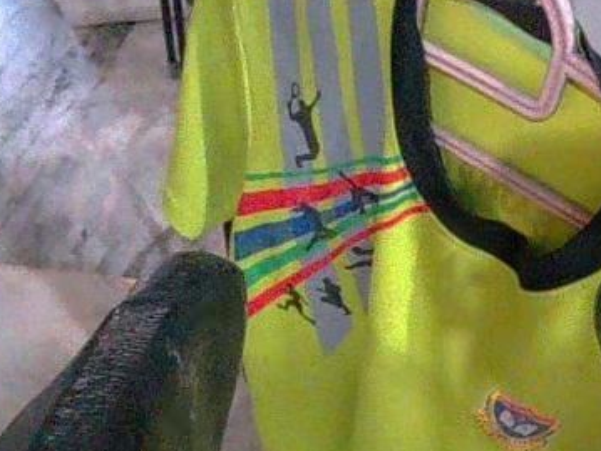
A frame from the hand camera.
<question>Find the shirt. Give the pixel, then the depth in inches. (Use 'not visible' if it's out of view.)</question>
<answer>(477, 351), 14.5 in</answer>
<question>Point (198, 166) or point (268, 74): which one is farther away from the camera? Reply in plain English.</question>
<answer>Point (198, 166) is further away.</answer>
<question>Distance between point (429, 210) and point (218, 89) please
Report lengths in inches. Reply in plain English.</question>
<answer>Roughly 5.8 in.</answer>
